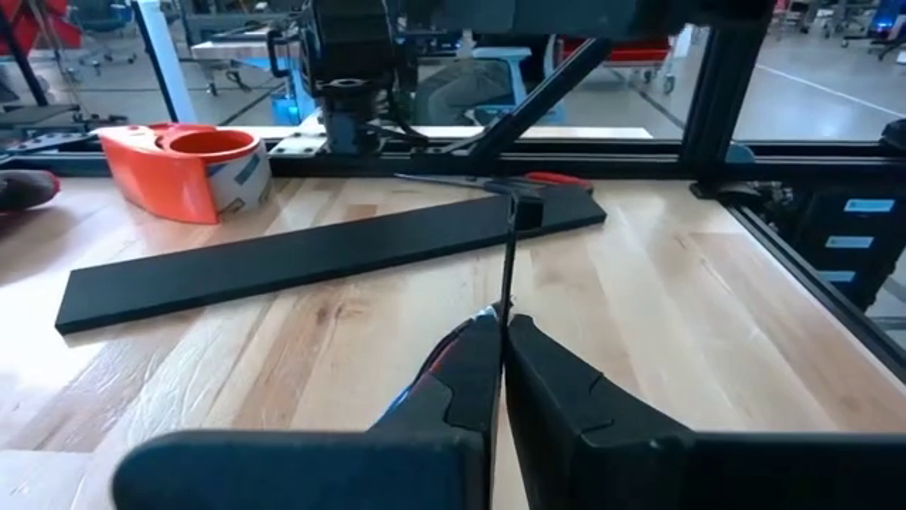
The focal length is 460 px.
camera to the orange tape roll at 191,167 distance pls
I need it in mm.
377 mm
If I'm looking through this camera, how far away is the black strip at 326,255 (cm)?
33.0 cm
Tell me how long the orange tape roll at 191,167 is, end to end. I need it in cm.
14.5 cm
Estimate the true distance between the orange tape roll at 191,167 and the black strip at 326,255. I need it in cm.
15.3 cm
